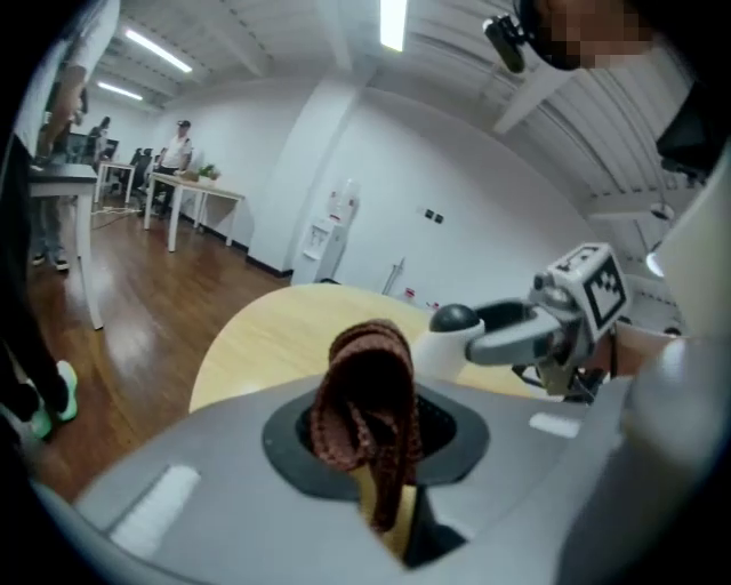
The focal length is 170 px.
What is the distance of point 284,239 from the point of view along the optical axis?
166.0cm

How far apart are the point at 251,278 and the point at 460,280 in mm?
2201

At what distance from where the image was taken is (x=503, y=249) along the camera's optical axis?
62.50 inches

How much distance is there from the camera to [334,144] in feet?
4.77

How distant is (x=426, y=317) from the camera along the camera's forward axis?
0.47m

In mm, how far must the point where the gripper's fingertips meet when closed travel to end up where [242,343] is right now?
141

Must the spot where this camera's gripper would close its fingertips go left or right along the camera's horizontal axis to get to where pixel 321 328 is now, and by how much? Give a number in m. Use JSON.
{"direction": "left", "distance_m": 0.072}

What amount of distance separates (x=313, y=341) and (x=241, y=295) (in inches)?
58.04

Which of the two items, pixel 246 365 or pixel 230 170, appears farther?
pixel 230 170

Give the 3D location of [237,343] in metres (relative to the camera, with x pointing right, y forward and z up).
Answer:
(-0.131, 0.145, -0.056)

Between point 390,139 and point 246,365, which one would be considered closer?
point 246,365

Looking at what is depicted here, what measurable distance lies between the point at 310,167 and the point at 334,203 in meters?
0.48

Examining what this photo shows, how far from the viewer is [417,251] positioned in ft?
5.72

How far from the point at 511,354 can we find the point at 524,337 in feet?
0.06

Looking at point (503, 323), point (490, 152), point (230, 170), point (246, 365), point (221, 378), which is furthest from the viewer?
point (230, 170)

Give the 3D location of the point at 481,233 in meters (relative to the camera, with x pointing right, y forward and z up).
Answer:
(1.211, 1.593, 0.576)

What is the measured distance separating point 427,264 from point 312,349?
1.74m

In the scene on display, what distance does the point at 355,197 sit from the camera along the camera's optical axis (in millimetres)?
1529

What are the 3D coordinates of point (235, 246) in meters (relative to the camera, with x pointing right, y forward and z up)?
(-1.818, 2.014, 0.577)

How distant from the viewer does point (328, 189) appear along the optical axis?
1.67 m

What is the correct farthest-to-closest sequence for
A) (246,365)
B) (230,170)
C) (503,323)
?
(230,170) > (503,323) > (246,365)

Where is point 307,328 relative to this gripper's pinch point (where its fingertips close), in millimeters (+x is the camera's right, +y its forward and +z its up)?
(-88, 111, -1)

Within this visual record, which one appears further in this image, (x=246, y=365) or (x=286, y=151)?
(x=286, y=151)

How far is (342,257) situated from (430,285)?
1003mm

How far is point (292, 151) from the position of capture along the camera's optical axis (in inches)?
55.56

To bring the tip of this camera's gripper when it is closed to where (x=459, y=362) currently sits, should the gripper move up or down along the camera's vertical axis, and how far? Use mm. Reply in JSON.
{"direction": "down", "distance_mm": 23}

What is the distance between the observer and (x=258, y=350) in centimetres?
15.4
